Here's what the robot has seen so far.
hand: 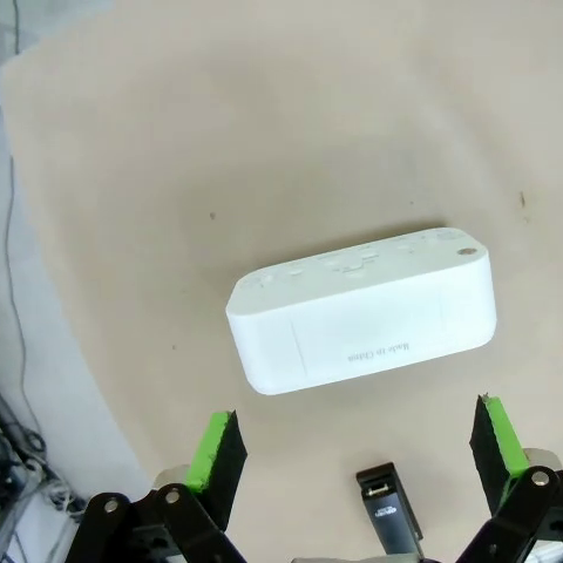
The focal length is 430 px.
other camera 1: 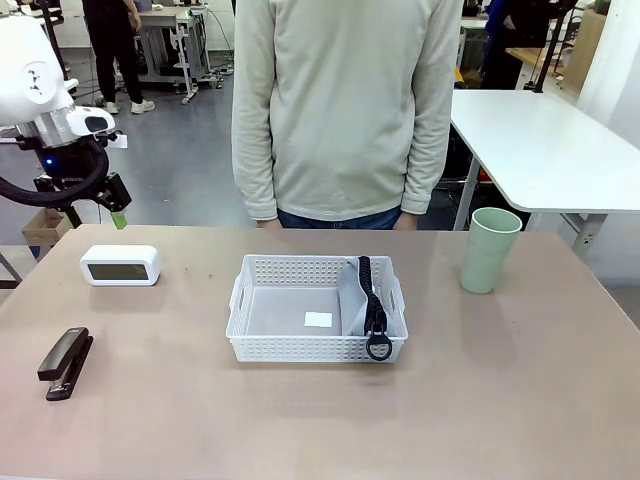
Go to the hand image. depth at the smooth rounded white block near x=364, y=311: 19.6 centimeters
